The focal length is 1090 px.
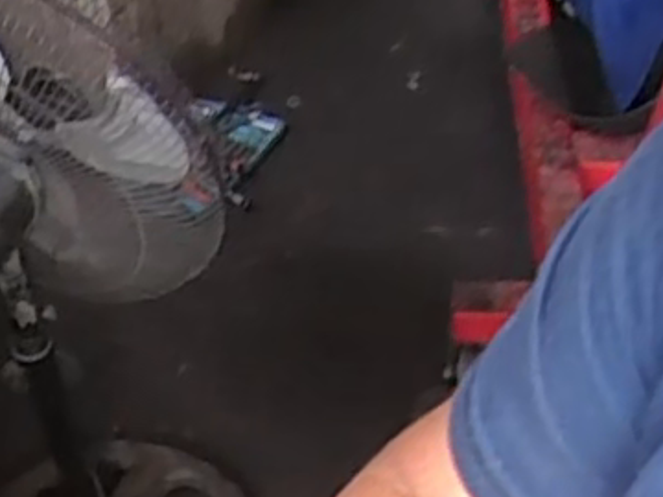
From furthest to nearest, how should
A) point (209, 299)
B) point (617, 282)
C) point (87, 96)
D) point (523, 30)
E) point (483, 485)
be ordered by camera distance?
point (523, 30)
point (209, 299)
point (87, 96)
point (483, 485)
point (617, 282)

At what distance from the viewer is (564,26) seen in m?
2.626

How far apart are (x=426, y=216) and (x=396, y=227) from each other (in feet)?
0.215

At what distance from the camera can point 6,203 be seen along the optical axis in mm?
1079

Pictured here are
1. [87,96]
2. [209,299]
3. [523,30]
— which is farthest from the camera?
[523,30]

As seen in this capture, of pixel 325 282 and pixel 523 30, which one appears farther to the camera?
pixel 523 30

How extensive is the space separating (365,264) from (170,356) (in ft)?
1.457

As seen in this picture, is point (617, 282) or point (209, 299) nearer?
point (617, 282)

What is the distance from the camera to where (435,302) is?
2.174 metres

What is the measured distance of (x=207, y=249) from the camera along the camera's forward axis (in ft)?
3.966

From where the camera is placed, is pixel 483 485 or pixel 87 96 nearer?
pixel 483 485

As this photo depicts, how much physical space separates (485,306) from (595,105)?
38.58 inches

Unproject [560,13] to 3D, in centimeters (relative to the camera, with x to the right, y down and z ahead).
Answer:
(53.2, -55.2, 263.5)

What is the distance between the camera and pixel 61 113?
109.4cm

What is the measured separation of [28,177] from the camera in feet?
3.613

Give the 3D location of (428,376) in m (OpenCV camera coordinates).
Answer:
(0.180, 0.243, 2.091)

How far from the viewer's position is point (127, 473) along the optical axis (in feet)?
5.759

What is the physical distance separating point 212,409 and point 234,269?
0.296 metres

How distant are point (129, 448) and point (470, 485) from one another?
1538 mm

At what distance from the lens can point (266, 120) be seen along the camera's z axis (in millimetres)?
2620

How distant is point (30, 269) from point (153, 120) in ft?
1.120

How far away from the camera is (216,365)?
6.875 ft

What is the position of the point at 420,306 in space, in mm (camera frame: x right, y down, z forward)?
(173, 115, 2177)
